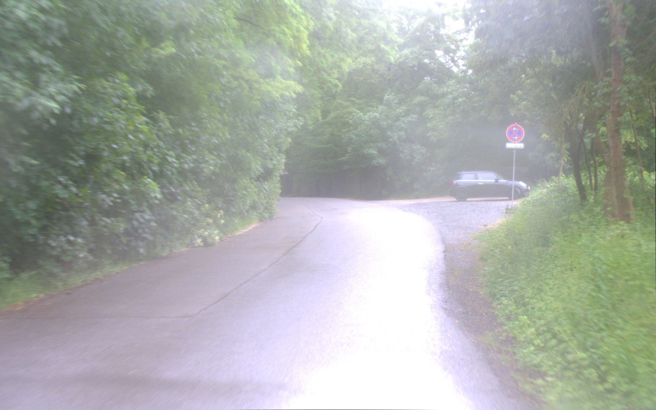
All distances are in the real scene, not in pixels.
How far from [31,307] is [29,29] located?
139 inches

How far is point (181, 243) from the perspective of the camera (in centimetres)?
2279

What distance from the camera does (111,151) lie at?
56.3 ft

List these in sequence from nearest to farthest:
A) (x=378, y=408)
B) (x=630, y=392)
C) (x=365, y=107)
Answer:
(x=378, y=408), (x=630, y=392), (x=365, y=107)

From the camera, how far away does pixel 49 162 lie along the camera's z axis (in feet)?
51.7

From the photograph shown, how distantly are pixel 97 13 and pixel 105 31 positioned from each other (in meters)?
2.28

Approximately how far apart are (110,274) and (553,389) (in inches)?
407

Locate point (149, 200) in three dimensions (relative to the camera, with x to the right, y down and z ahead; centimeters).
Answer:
(-300, -1, 1994)

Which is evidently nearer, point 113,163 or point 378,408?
point 378,408

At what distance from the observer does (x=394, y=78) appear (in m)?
73.5

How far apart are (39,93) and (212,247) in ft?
44.5

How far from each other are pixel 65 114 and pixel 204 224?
13078 mm

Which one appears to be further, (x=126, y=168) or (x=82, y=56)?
(x=126, y=168)

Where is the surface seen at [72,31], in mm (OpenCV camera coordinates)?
(-3206, -2131, 14820)

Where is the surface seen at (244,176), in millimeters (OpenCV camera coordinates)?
(-2240, -663, 32153)

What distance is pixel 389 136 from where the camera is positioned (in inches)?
2720

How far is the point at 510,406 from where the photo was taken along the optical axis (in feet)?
29.6

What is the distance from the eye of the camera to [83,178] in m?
17.2

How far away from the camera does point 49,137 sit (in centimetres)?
1567

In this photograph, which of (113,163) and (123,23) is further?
(113,163)

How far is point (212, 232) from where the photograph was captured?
26794 mm

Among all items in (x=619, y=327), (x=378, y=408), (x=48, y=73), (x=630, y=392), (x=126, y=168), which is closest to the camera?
(x=378, y=408)

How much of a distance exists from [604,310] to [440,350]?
6.05ft
